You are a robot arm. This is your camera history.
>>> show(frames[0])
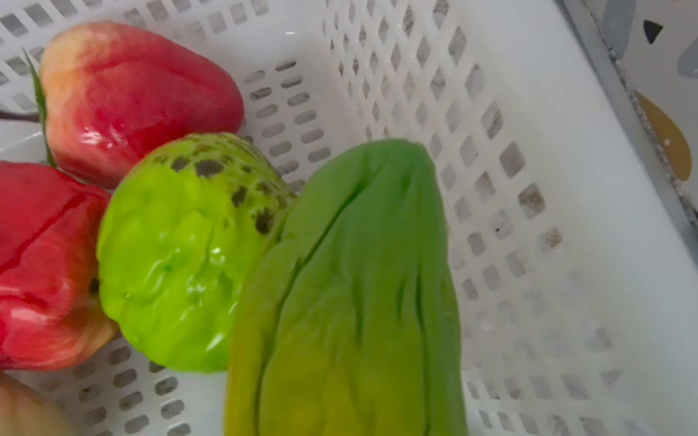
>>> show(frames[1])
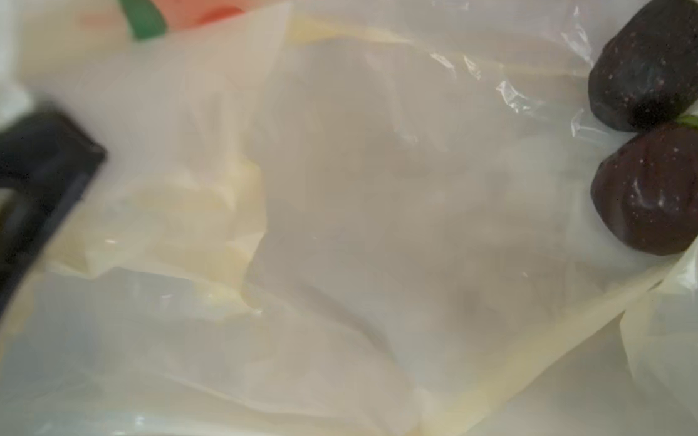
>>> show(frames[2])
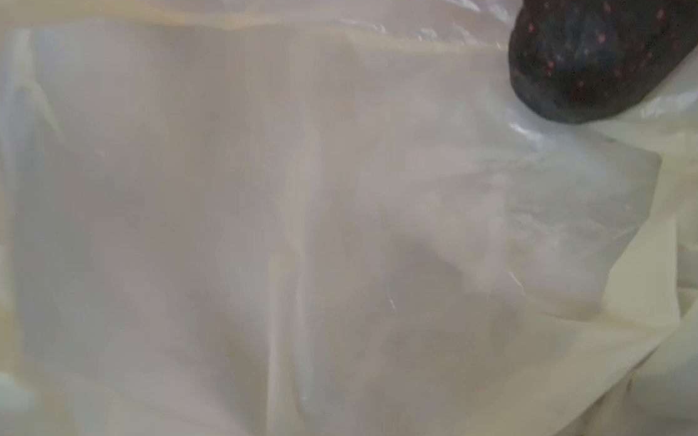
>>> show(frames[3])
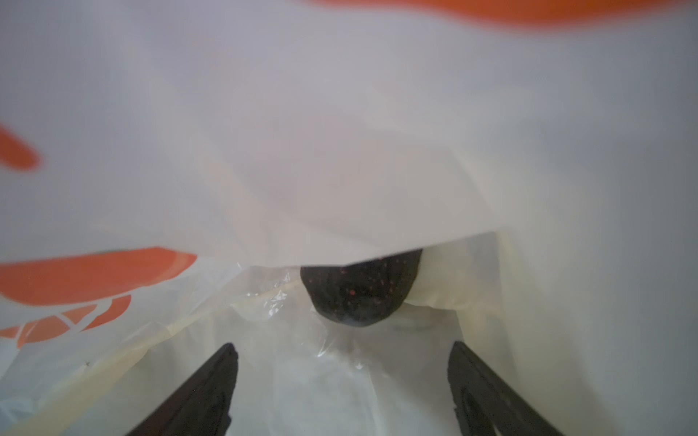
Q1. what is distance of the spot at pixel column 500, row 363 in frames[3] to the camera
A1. ~11.8 cm.

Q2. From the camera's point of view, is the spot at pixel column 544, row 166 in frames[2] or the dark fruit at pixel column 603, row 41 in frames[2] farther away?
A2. The spot at pixel column 544, row 166 in frames[2].

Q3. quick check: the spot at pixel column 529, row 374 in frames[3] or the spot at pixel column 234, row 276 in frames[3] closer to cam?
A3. The spot at pixel column 529, row 374 in frames[3].

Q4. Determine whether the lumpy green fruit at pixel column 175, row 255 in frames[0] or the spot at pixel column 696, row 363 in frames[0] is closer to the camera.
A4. The spot at pixel column 696, row 363 in frames[0].

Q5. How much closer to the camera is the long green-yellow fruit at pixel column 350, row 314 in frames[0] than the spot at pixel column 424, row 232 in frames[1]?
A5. 20.4 cm.

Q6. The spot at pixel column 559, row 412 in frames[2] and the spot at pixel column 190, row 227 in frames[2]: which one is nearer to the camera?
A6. The spot at pixel column 559, row 412 in frames[2].

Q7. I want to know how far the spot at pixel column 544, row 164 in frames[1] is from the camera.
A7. ~26.3 cm.

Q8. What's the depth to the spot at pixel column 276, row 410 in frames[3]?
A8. ~14.9 cm.

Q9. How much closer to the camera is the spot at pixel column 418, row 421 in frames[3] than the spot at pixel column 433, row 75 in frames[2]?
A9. 7.6 cm.

